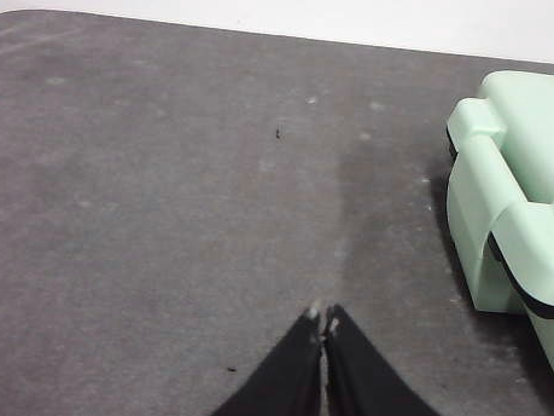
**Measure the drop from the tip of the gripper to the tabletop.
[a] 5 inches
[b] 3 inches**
a

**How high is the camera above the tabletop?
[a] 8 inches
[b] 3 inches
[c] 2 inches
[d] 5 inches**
a

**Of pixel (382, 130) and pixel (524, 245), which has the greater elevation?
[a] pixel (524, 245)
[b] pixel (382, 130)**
a

